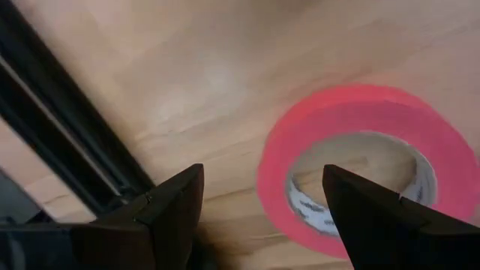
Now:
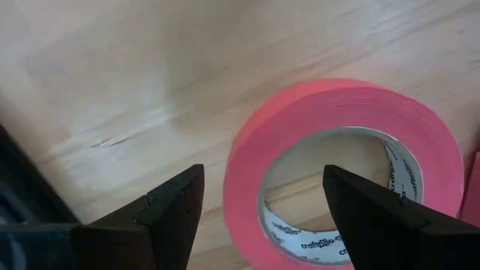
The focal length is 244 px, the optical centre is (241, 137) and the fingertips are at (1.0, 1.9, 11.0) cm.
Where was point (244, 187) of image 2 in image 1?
[273, 175]
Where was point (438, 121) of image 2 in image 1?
[451, 129]
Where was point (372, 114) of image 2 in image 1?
[384, 123]
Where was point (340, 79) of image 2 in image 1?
[361, 90]
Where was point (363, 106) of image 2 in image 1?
[375, 116]
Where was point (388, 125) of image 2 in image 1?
[399, 132]
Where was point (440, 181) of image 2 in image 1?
[454, 181]
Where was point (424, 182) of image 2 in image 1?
[437, 180]
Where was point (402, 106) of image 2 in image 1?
[413, 117]
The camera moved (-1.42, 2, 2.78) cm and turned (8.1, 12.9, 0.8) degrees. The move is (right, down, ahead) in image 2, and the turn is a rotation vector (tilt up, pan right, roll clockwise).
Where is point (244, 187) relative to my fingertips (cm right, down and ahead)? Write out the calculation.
In image 1: (273, 175)
Lens distortion: small
Corrected for the turn = (273, 175) rotated by (-8.1, -12.9, -0.8) degrees = (219, 211)
Parallax in x = 219 - 244 = -25 px
Pixels from centre = 219 - 241 = -22 px
Depth = (focal length * move right - pixels from centre * move ahead) / parallax = (244 * (-1.42) - (-22) * 2.78) / (-25) = (-346.48 - (-61.16)) / (-25) = -285.32 / (-25) = 11.4 cm
Right of the camera = (x - centre x) * depth / focal length = (244 - 241) * 11.4 / 244 = 0.1 cm
Down from the camera = (y - centre y) * depth / focal length = (187 - 137) * 11.4 / 244 = 2.3 cm
From the fingertips = (right, down, depth) - fingertips = (0.1, 2.3, 11.4) - (1.0, 1.9, 11.0) = (-0.9, 0.4, 0.4) cm
Would closing now pinch that exact spot? yes
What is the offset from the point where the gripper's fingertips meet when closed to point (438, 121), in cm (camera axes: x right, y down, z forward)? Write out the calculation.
In image 1: (451, 129)
Lens distortion: small
Corrected for the turn = (451, 129) rotated by (-8.1, -12.9, -0.8) degrees = (370, 160)
Parallax in x = 370 - 438 = -68 px
Pixels from centre = 370 - 241 = 129 px
Depth = (focal length * move right - pixels from centre * move ahead) / parallax = (244 * (-1.42) - 129 * 2.78) / (-68) = (-346.48 - 358.62) / (-68) = -705.1 / (-68) = 10.4 cm
Right of the camera = (x - centre x) * depth / focal length = (438 - 241) * 10.4 / 244 = 8.4 cm
Down from the camera = (y - centre y) * depth / focal length = (121 - 137) * 10.4 / 244 = -0.7 cm
From the fingertips = (right, down, depth) - fingertips = (8.4, -0.7, 10.4) - (1.0, 1.9, 11.0) = (7.4, -2.6, -0.6) cm
Would closing now pinch that exact spot? no
